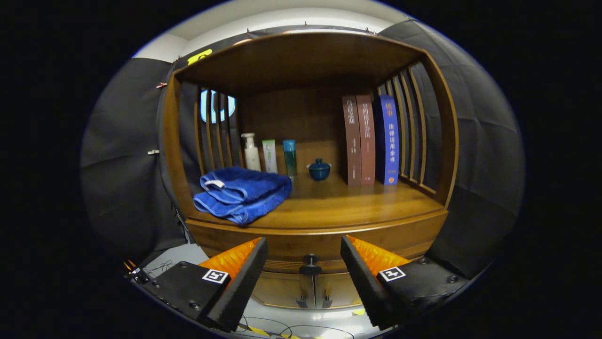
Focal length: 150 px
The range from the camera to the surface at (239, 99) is 489 mm.
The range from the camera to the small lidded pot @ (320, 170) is 433 mm.
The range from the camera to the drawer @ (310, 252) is 225 mm.
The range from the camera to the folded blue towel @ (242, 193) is 263 mm.
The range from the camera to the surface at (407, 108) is 296 mm.
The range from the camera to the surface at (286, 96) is 494 mm.
